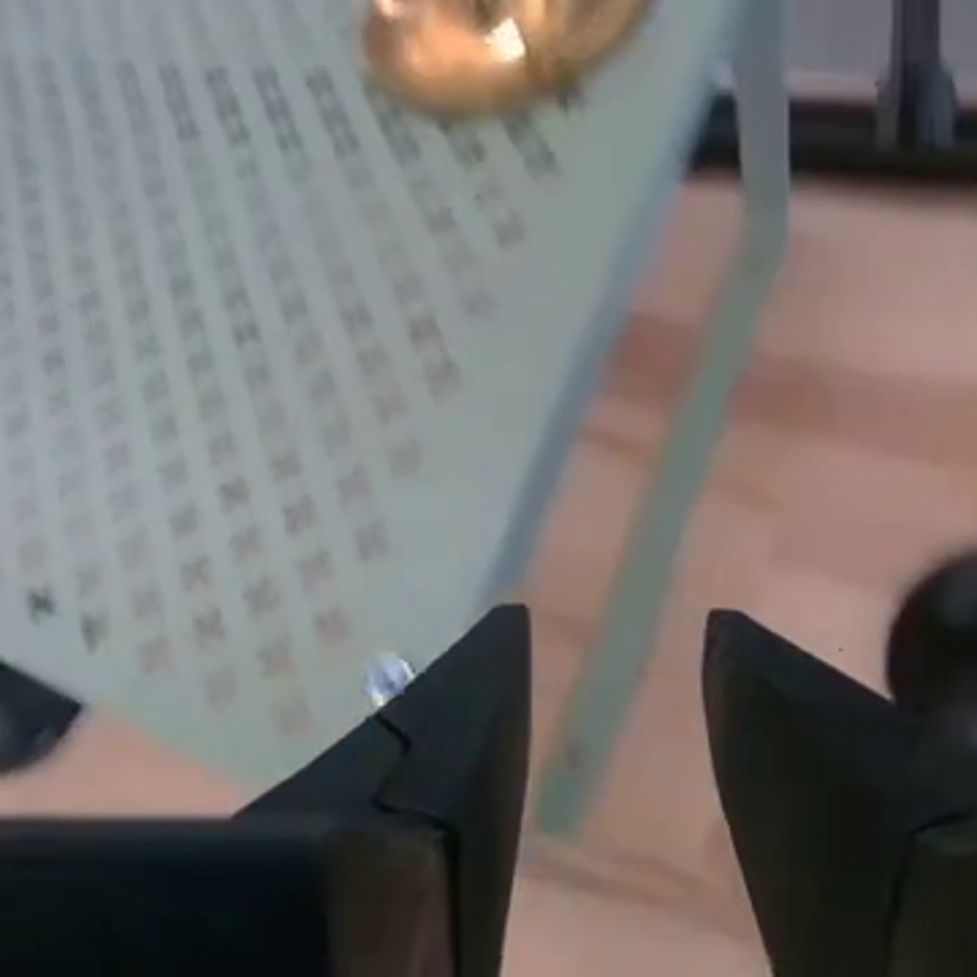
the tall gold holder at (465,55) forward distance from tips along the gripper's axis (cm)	9.6
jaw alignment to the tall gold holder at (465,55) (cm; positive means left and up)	(2.4, 7.5)
